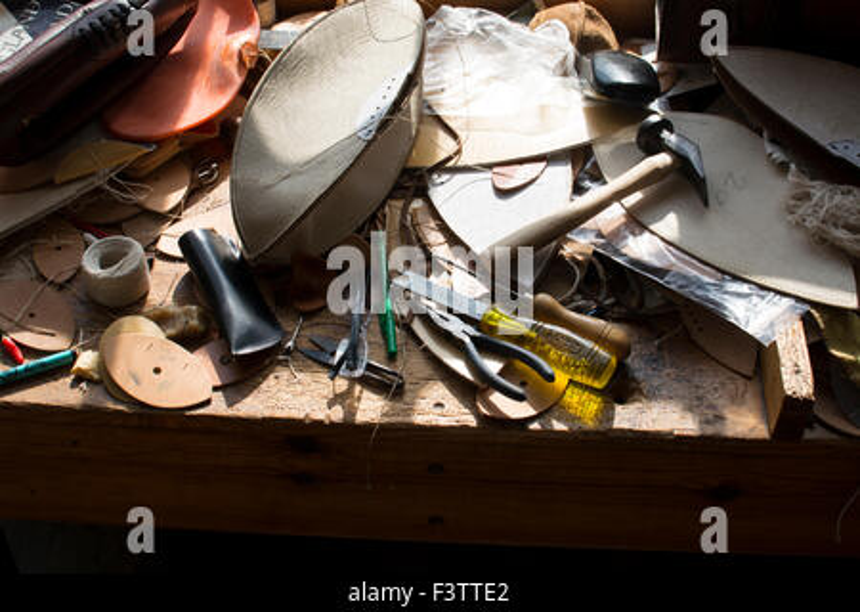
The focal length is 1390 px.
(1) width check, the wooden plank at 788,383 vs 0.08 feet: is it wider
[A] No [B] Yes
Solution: B
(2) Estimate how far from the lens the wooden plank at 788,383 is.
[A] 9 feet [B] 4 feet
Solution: B
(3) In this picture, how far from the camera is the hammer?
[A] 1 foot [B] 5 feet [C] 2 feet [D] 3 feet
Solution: B
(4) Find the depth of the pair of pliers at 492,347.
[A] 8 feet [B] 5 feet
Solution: B
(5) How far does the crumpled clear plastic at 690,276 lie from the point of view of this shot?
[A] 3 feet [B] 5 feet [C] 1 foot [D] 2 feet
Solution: B
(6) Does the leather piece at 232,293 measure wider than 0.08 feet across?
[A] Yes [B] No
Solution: A
